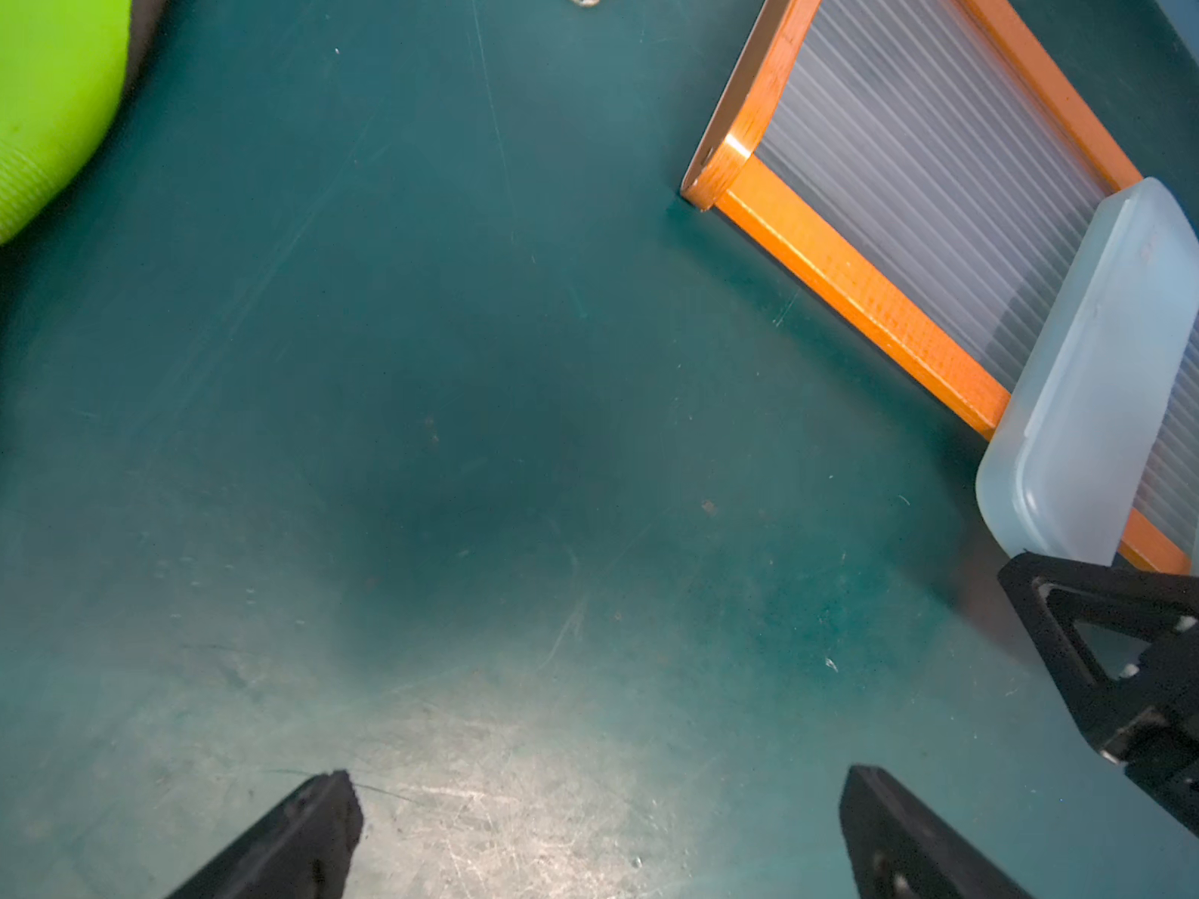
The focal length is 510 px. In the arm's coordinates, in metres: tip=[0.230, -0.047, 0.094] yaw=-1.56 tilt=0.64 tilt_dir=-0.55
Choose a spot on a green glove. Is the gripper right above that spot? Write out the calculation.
Green glove: at (1, 73)
Where the gripper would land: (513, 663)
Error right in the image ≈ -0.125 m
Error up in the image ≈ 0.144 m
Image right, in the arm's axes = (cos(yaw), sin(yaw)) = (cos(-1.56), sin(-1.56)) = (0.011, -1.000)
Image up, in the arm's axes = (-sin(yaw), cos(yaw)) = (1.000, 0.011)
Move = error right × image right + error up × image up = -0.125 × (0.011, -1.000) + 0.144 × (1.000, 0.011) = (0.143, 0.127) m
Goal = tip + move = (0.230, -0.047) + (0.143, 0.127) = (0.373, 0.080) m
Distance to move = √(0.143² + 0.127²) = 0.191 m
Lined up (within 0.02 m)? 0.191 ≥ 0.02, so no
